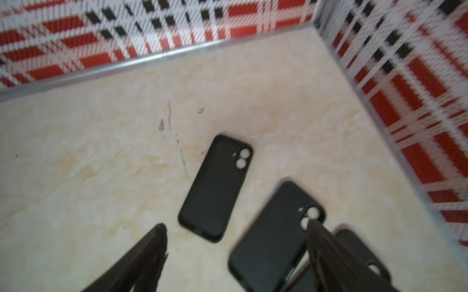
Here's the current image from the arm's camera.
How much reach is still needed along the approach axis to get level with the black phone case at pixel column 210, row 200 (centimeters)? Leave out the unit.
13.1
Is the target, the black phone case at pixel column 210, row 200, left or right of where the fingers are?
left
